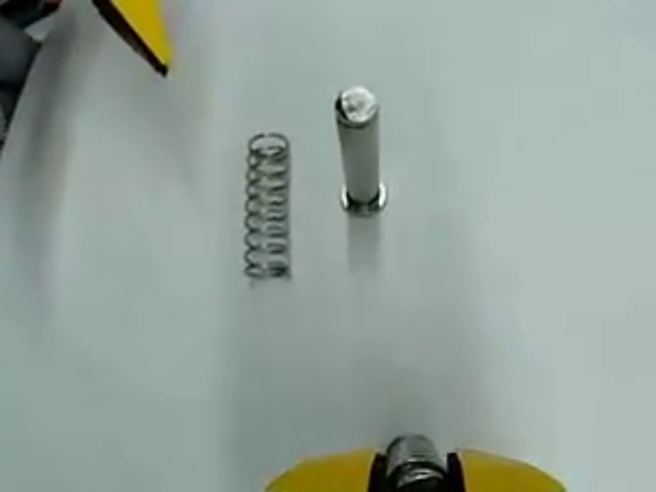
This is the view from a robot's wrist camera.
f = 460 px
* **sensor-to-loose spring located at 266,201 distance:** 173 millimetres
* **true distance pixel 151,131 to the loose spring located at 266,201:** 69 millimetres
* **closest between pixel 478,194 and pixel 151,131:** pixel 478,194
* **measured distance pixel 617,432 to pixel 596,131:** 125 millimetres
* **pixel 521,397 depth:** 139 millimetres
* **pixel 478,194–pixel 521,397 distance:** 76 millimetres
